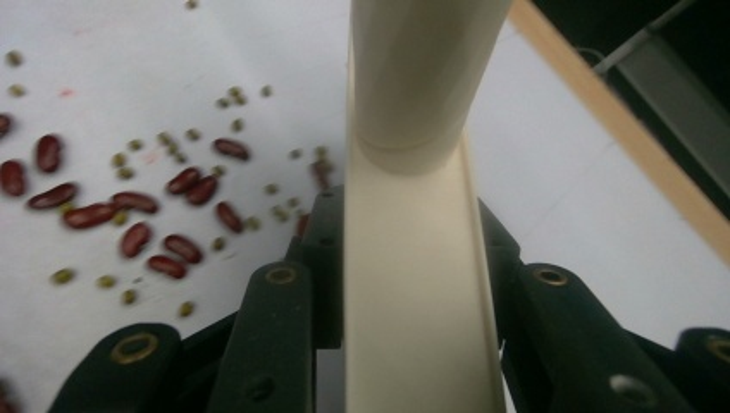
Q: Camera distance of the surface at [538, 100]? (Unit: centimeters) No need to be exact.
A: 29 centimeters
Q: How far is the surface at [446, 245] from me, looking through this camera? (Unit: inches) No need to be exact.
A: 3 inches
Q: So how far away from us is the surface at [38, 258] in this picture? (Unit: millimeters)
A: 129 millimeters
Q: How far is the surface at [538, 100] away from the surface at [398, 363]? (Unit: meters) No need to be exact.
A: 0.27 meters
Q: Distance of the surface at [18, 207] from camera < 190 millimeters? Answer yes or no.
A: Yes
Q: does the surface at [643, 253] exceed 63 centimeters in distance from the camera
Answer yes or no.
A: No
